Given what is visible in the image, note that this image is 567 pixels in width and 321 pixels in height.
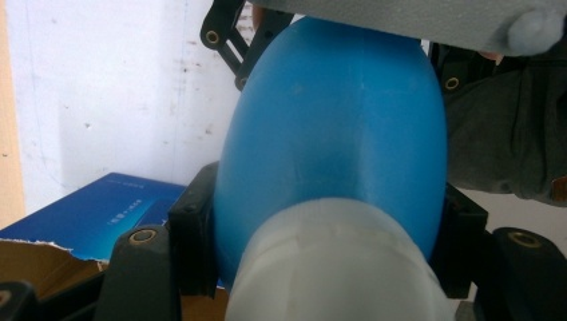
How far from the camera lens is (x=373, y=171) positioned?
0.064 m

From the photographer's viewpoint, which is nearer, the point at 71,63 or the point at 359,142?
the point at 359,142

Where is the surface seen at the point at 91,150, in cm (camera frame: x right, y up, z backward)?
(-25.2, 1.4, -37.8)

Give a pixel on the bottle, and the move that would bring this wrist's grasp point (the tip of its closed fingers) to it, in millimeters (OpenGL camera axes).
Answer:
(334,134), offset (2, 13, 49)

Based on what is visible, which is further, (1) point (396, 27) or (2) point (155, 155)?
(2) point (155, 155)

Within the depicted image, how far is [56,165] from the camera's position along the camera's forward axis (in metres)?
0.388

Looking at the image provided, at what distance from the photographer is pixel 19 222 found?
0.848 feet

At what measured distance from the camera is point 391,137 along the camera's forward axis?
0.065 metres

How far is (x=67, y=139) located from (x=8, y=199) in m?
0.168

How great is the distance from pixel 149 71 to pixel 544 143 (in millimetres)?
561

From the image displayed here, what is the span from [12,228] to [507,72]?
0.699 meters

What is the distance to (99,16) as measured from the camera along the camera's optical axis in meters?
0.326

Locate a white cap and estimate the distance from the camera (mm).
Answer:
(334, 268), 49 mm

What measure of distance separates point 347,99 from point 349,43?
1.5 cm

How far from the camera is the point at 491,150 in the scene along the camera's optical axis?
1.497ft

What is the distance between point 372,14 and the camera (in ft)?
0.210

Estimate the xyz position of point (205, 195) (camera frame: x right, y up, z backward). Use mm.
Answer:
(-22, -10, -82)

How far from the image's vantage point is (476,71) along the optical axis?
530mm

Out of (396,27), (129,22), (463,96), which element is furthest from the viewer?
(463,96)
